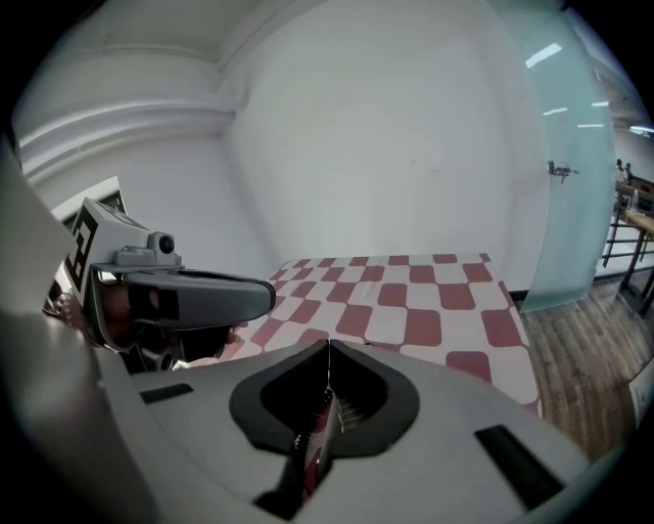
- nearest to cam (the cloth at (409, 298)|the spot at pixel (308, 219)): cloth at (409, 298)
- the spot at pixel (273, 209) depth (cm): 132.2
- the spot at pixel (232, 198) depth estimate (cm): 132.9
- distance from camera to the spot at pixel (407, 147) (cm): 70.2
